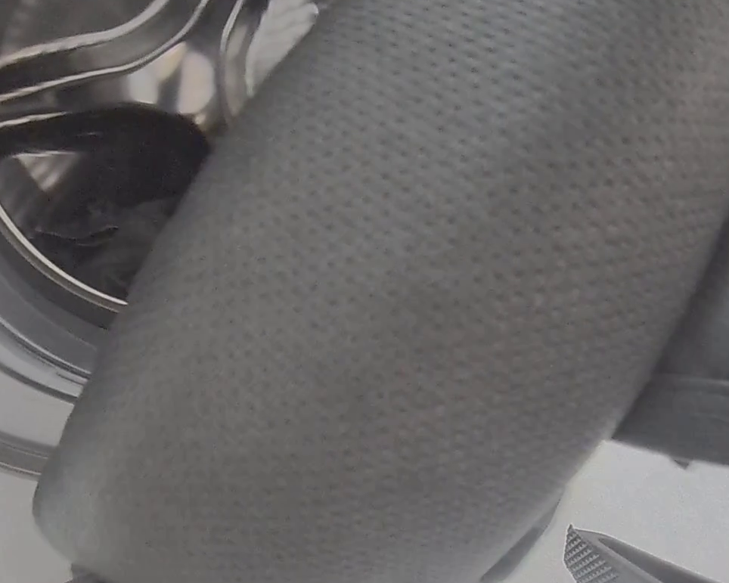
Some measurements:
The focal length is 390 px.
distance from camera to pixel [106, 94] ... 0.335 m.
distance from pixel [83, 229] to pixel [68, 158] ... 0.128 m.
depth to pixel [79, 224] ... 0.292 m.
nearer of pixel [83, 229] and pixel [51, 274] ... Pixel [51, 274].
distance camera to pixel [162, 13] ... 0.327 m.
lens-to-pixel [68, 158] distance ... 0.349 m.
pixel [40, 110] camera depth ... 0.311 m.
